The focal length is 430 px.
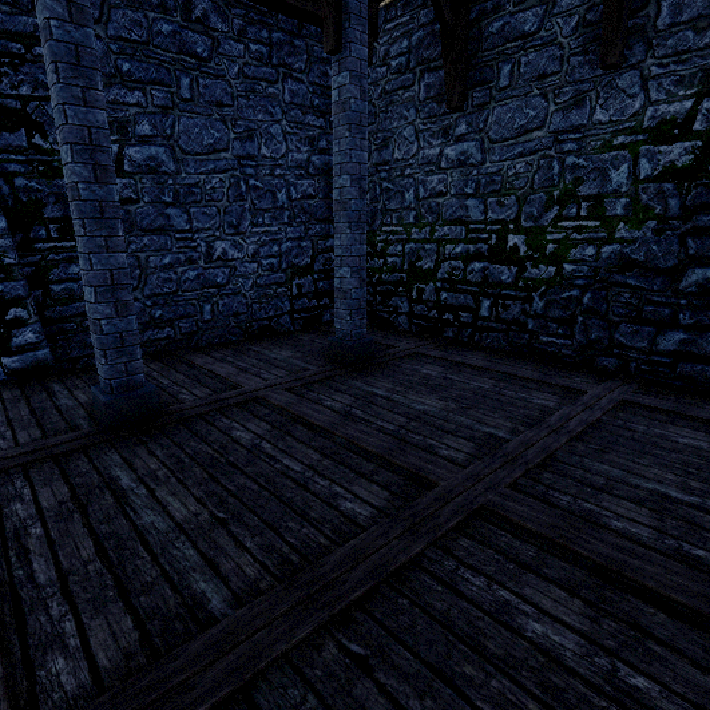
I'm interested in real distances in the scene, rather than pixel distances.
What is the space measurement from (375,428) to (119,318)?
276cm

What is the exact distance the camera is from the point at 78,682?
1.82 meters

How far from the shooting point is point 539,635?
210cm

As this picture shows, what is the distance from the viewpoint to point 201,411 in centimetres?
470

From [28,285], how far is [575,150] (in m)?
7.82

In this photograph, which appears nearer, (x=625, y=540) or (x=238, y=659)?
(x=238, y=659)

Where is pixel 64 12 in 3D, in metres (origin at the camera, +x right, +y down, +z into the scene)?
(-2.37, -2.78, 3.42)

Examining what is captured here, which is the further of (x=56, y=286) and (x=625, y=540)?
(x=56, y=286)

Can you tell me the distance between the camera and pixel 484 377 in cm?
595

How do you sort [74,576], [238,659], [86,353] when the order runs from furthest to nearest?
[86,353]
[74,576]
[238,659]

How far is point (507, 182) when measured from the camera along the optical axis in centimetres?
688

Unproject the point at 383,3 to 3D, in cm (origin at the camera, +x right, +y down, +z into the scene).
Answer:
(49, -641, 792)

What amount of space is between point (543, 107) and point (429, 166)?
80.3 inches

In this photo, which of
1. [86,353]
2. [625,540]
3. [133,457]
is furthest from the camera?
[86,353]

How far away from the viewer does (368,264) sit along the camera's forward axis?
9.37 meters

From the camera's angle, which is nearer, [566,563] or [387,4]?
[566,563]

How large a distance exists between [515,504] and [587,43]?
612 centimetres

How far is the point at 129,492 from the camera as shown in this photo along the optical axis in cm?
322

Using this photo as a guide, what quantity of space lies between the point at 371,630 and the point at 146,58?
25.5 feet

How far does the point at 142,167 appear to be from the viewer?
6.48 metres

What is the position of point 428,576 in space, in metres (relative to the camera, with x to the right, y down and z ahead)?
(0.41, 1.27, 2.45)

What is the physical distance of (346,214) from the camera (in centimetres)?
595

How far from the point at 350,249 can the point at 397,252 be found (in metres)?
2.88
